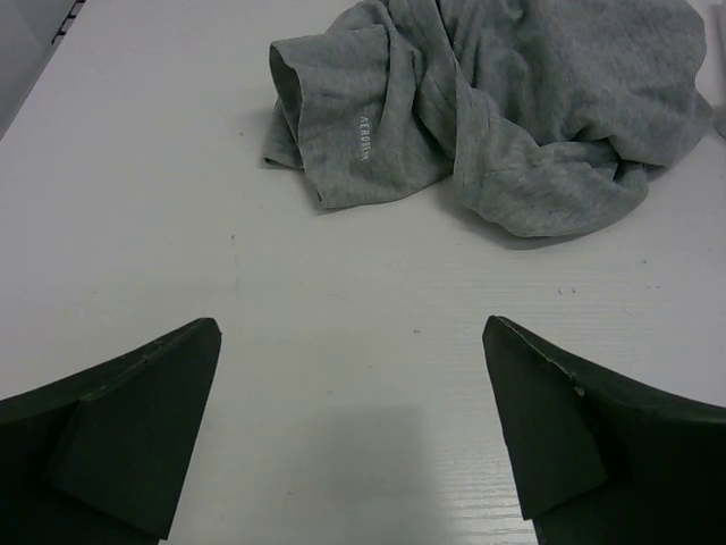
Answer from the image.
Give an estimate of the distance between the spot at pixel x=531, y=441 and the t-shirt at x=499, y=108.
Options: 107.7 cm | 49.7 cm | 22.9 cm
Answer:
22.9 cm
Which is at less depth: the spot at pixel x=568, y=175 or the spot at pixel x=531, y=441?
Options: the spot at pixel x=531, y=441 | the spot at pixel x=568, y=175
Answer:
the spot at pixel x=531, y=441
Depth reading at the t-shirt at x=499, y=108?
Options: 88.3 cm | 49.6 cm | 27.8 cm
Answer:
27.8 cm
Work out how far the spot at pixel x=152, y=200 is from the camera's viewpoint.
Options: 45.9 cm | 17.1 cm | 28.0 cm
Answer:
28.0 cm
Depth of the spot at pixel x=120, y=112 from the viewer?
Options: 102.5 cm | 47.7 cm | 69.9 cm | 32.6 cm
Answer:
32.6 cm
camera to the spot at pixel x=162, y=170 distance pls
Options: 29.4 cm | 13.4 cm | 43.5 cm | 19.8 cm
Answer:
29.4 cm
